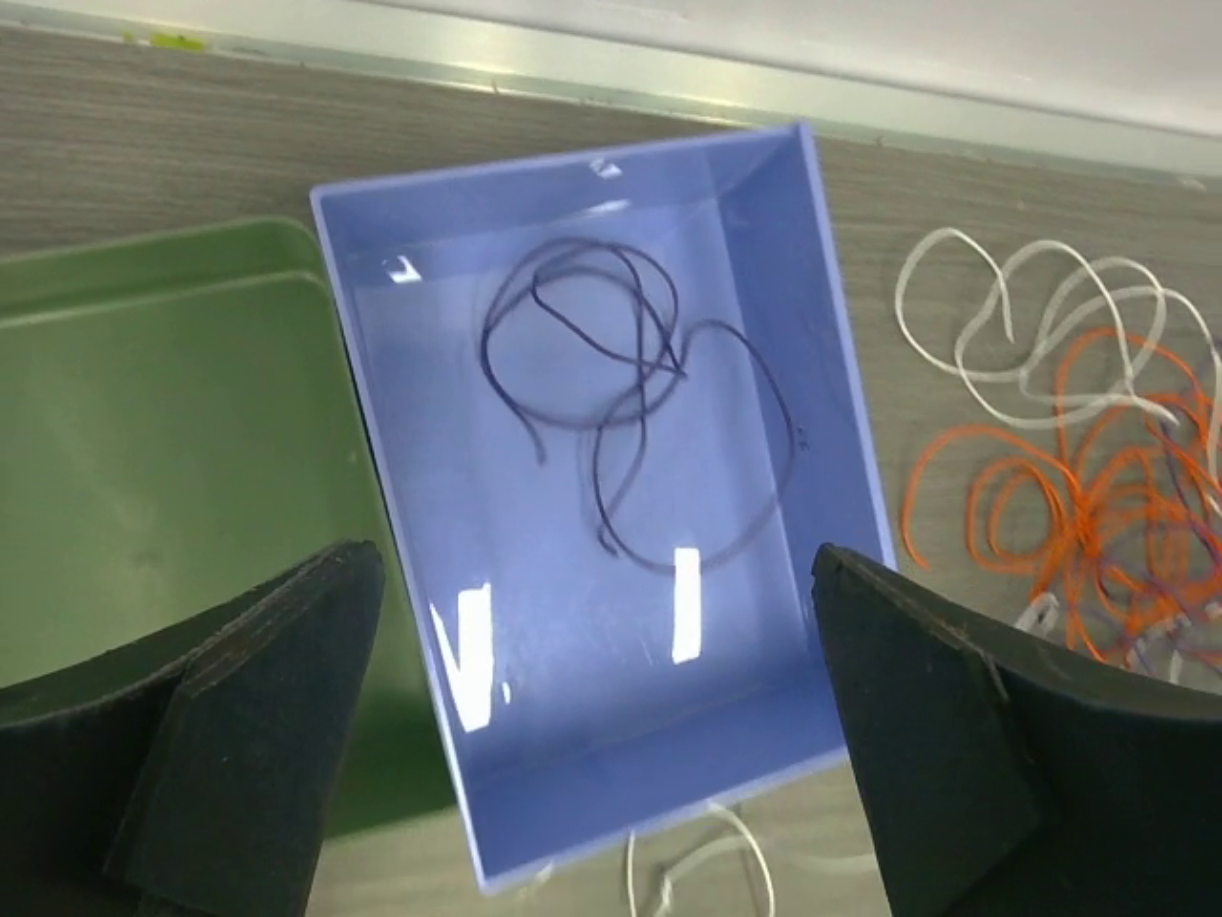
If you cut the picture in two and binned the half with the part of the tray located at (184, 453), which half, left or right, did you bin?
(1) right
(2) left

(2) left

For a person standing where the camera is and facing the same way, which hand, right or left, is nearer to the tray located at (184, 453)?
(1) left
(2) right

(1) left

